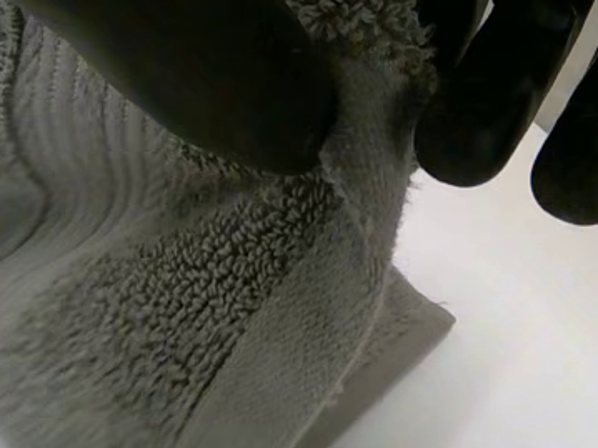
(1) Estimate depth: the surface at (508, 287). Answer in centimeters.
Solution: 38.7
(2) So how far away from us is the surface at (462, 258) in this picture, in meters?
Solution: 0.385
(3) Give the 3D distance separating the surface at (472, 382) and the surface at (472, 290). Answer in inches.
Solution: 2.6
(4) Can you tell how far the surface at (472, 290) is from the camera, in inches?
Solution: 14.4
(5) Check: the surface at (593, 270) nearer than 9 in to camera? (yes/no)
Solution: No
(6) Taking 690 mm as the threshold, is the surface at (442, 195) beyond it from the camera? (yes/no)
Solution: No
